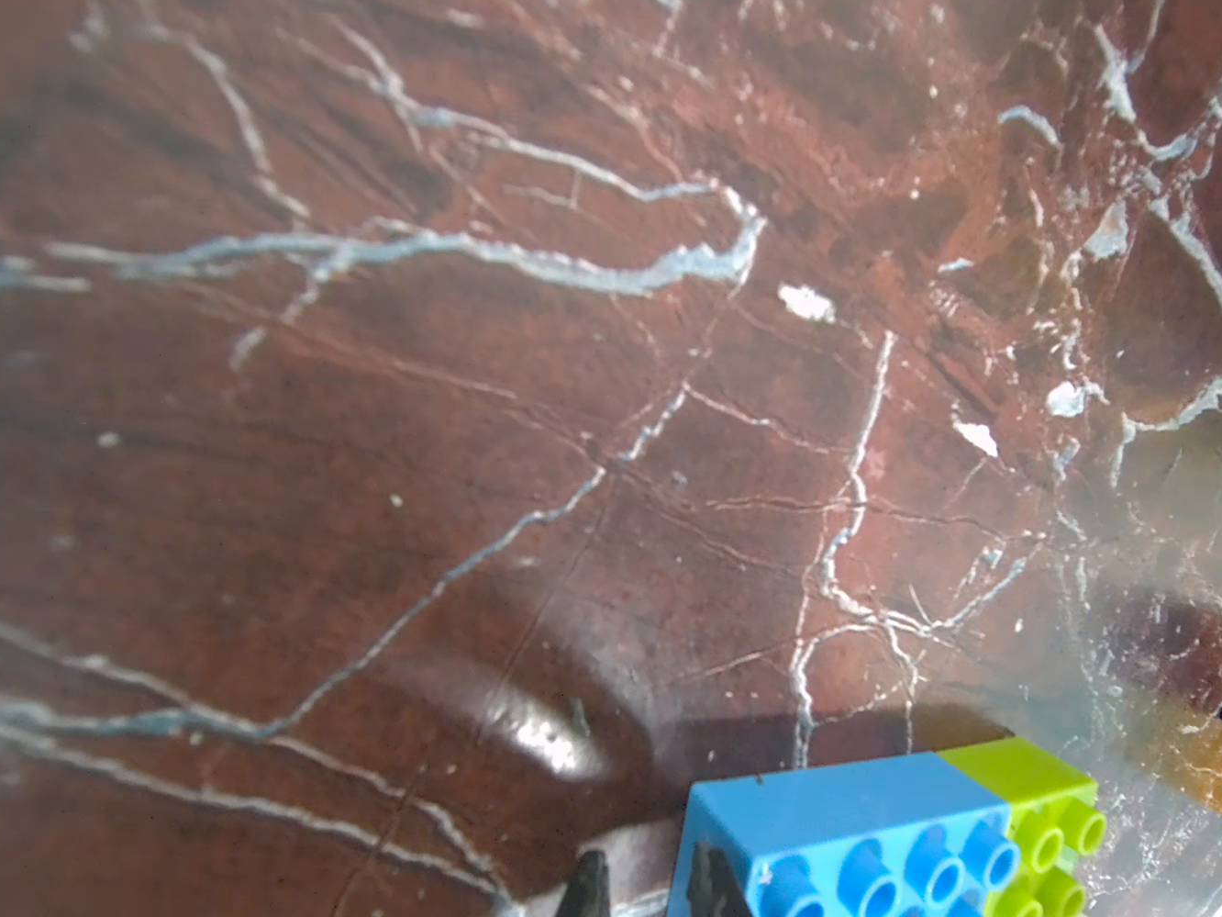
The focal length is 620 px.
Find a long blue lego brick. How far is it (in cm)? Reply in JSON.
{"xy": [868, 851], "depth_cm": 10.1}
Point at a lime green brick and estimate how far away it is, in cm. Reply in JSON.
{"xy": [1051, 793], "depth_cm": 12.6}
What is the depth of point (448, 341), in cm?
7.5
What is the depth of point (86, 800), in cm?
6.8
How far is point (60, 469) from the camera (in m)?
0.061
